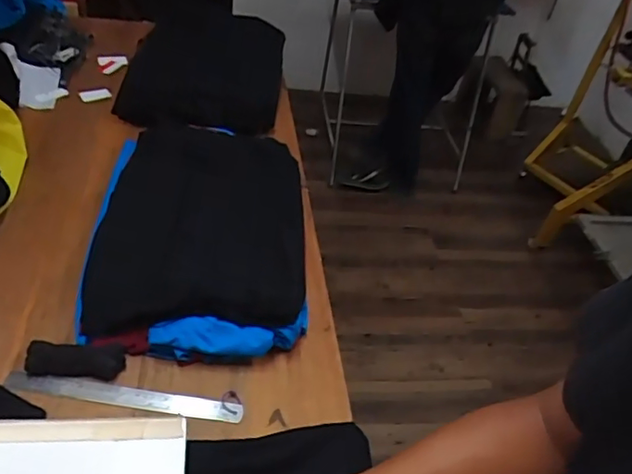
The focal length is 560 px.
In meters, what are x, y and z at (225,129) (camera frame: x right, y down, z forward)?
(-0.198, -0.236, 1.227)

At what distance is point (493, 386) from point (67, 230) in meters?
1.460

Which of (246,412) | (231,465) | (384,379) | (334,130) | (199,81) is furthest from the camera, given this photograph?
(334,130)

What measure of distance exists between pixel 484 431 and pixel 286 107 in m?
1.048

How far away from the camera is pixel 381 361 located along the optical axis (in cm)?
187.1

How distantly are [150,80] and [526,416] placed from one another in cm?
110.8

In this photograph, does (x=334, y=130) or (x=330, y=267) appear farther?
(x=334, y=130)

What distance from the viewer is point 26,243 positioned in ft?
3.151

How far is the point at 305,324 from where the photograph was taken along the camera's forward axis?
90.0 centimetres

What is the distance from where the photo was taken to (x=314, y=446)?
750 millimetres

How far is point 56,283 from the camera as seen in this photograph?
90.5 centimetres

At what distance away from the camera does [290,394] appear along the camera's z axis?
838 mm

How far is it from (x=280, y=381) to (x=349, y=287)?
4.074ft

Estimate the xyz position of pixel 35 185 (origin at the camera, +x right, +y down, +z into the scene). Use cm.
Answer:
(-52.2, -9.6, 104.4)

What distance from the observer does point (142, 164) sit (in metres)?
1.036

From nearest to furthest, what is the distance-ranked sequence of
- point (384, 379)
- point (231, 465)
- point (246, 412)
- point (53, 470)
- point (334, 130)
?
point (53, 470), point (231, 465), point (246, 412), point (384, 379), point (334, 130)

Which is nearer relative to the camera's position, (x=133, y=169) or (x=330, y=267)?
(x=133, y=169)

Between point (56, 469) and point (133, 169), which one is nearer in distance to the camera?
point (56, 469)

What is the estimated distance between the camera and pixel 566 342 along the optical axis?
208.4 cm

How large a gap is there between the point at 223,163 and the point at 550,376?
4.664ft

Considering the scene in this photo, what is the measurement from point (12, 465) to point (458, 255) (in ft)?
6.702

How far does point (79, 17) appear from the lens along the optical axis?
1580 mm

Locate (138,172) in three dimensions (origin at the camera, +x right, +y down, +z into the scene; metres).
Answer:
(-0.322, -0.117, 1.019)
